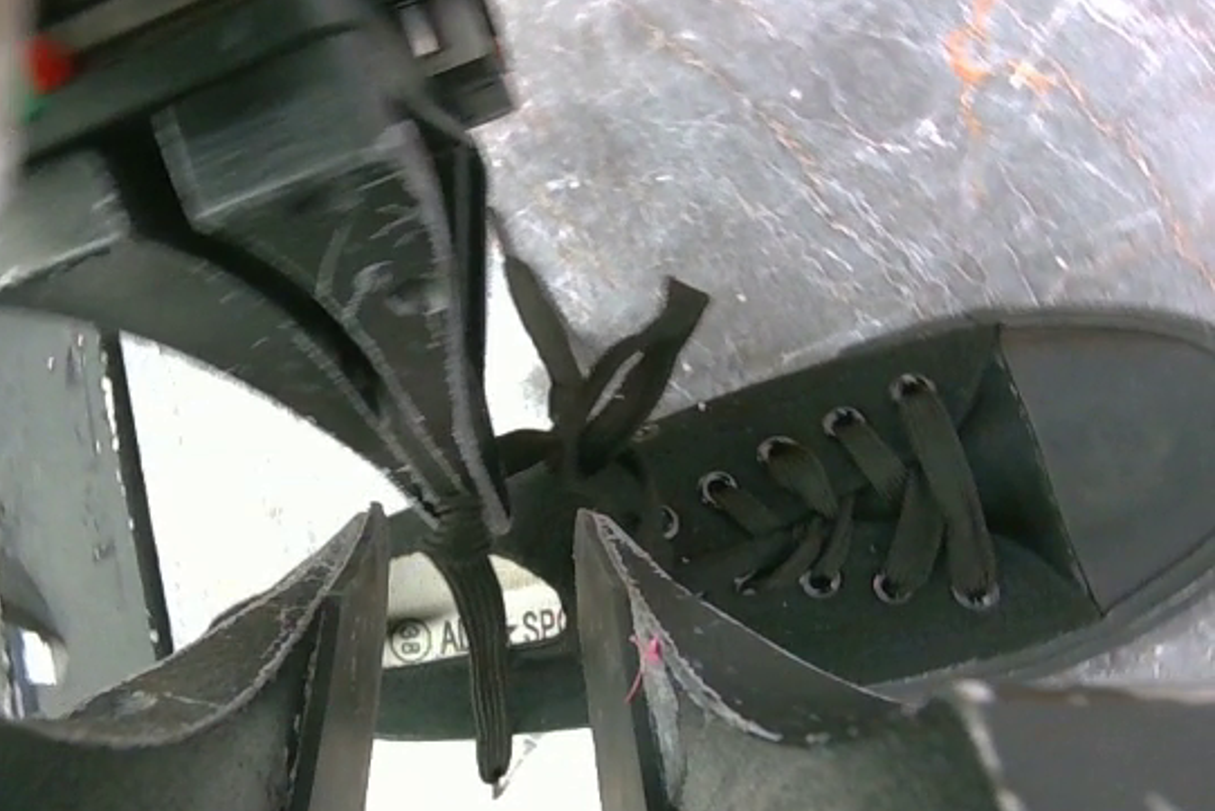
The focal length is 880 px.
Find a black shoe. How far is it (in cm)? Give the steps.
Pixel: (978, 495)
Edge pixels: (841, 356), (888, 683)
Size in pixels = √((888 - 841)² + (683 - 356)²) = 330 px
Actual size ≈ 7.8 cm
Depth = focal length · actual size / size in pixels = 880 · 7.8 / 330 = 20.8 cm
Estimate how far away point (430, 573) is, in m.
0.249
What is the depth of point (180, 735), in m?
0.062
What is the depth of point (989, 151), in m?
0.241
